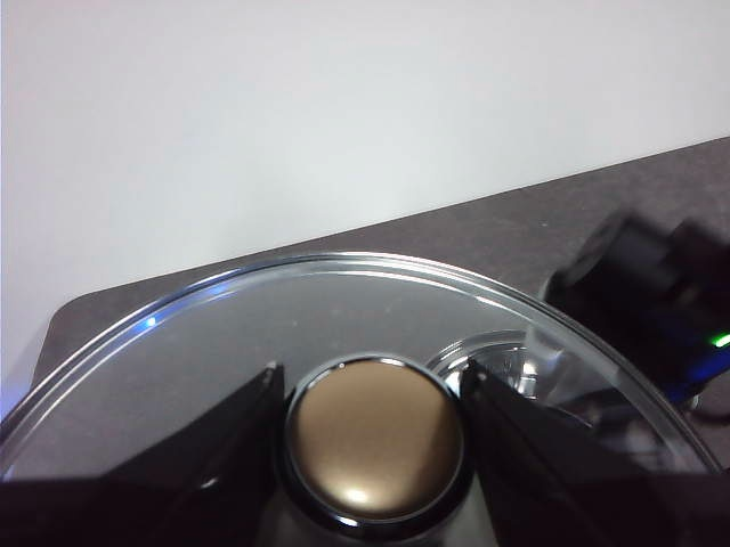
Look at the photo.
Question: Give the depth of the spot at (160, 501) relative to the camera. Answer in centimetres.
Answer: 6.8

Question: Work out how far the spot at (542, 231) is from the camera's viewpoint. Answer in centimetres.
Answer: 87.1

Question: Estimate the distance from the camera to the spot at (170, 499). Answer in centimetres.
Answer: 7.0

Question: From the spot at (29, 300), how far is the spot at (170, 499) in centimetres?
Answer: 96.3

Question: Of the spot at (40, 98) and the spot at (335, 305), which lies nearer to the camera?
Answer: spot at (335, 305)

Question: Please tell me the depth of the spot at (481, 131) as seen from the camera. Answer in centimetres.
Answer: 90.6

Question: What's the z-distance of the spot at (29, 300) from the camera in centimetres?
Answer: 86.4

